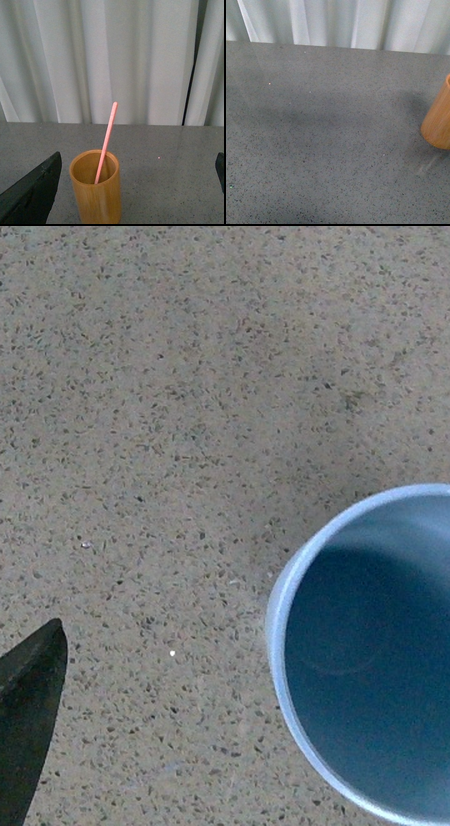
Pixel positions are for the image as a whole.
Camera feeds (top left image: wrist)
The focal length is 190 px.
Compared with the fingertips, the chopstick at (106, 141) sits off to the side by 3.1 centimetres left.
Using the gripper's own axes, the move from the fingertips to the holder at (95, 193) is 4.4 centimetres left, 16.7 centimetres down and 10.4 centimetres forward.
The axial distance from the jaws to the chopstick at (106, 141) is 18.1 centimetres.
